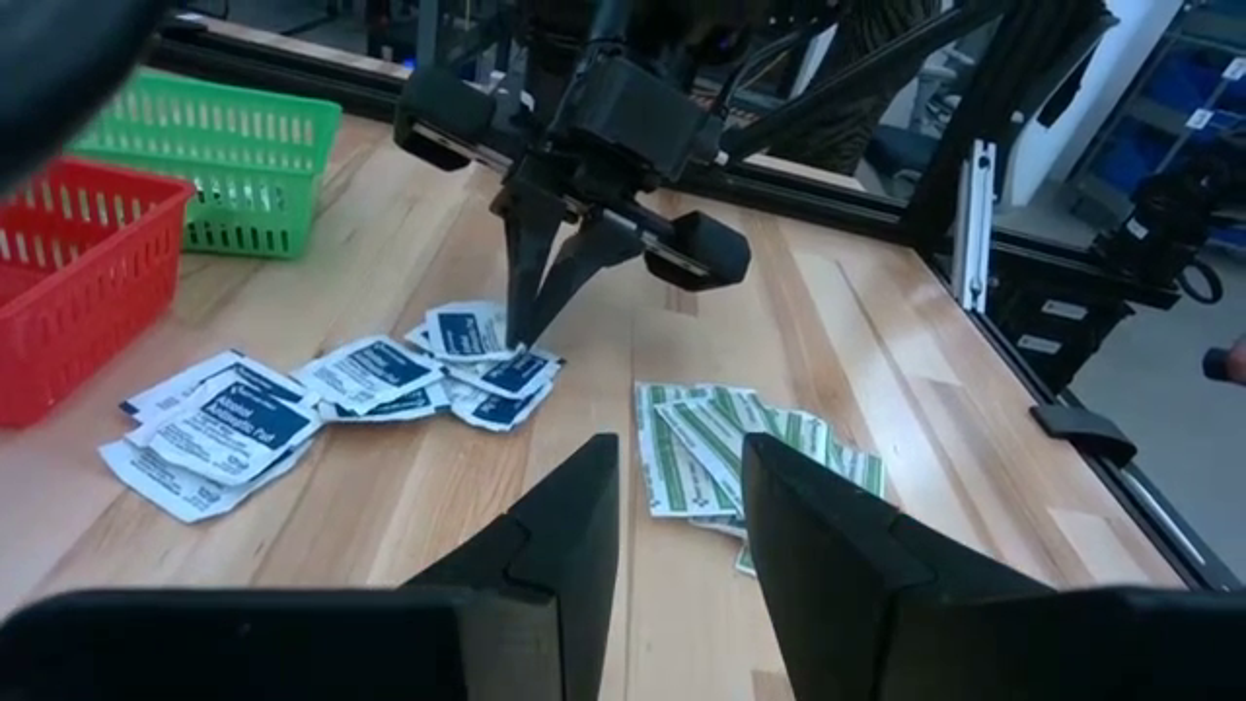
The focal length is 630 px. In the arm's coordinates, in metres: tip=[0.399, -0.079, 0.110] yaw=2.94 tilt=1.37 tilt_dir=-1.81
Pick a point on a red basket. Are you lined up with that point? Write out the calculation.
Red basket: at (92, 217)
Going straight down, the gripper lands: below the image
Gap right in the image ≈ -0.239 m
Gap up in the image ≈ 0.180 m
Image right, in the arm's axes = (cos(yaw), sin(yaw)) = (cos(2.94), sin(2.94)) = (-0.980, 0.200)
Image up, in the arm's axes = (-sin(yaw), cos(yaw)) = (-0.200, -0.980)
Move = gap right × image right + gap up × image up = -0.239 × (-0.980, 0.200) + 0.180 × (-0.200, -0.980) = (0.198, -0.224) m
New position = tip + move = (0.399, -0.079) + (0.198, -0.224) = (0.597, -0.303) m
Distance to move = √(0.198² + (-0.224)²) = 0.299 m
Lined up (within 0.02 m)? 0.299 ≥ 0.02, so no
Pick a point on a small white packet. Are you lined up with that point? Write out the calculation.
Small white packet: at (370, 370)
Going straight down, the gripper lands: below the image
Gap right in the image ≈ -0.109 m
Gap up in the image ≈ 0.151 m
Image right, in the arm's axes = (cos(yaw), sin(yaw)) = (cos(2.94), sin(2.94)) = (-0.980, 0.200)
Image up, in the arm's axes = (-sin(yaw), cos(yaw)) = (-0.200, -0.980)
Move = gap right × image right + gap up × image up = -0.109 × (-0.980, 0.200) + 0.151 × (-0.200, -0.980) = (0.077, -0.170) m
New position = tip + move = (0.399, -0.079) + (0.077, -0.170) = (0.476, -0.249) m
Distance to move = √(0.077² + (-0.170)²) = 0.187 m
Lined up (within 0.02 m)? 0.187 ≥ 0.02, so no
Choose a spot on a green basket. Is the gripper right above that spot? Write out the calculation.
Green basket: at (236, 139)
Going straight down, the gripper lands: below the image
Gap right in the image ≈ -0.244 m
Gap up in the image ≈ 0.309 m
Image right, in the arm's axes = (cos(yaw), sin(yaw)) = (cos(2.94), sin(2.94)) = (-0.980, 0.200)
Image up, in the arm's axes = (-sin(yaw), cos(yaw)) = (-0.200, -0.980)
Move = gap right × image right + gap up × image up = -0.244 × (-0.980, 0.200) + 0.309 × (-0.200, -0.980) = (0.177, -0.352) m
New position = tip + move = (0.399, -0.079) + (0.177, -0.352) = (0.576, -0.431) m
Distance to move = √(0.177² + (-0.352)²) = 0.394 m
Lined up (within 0.02 m)? 0.394 ≥ 0.02, so no
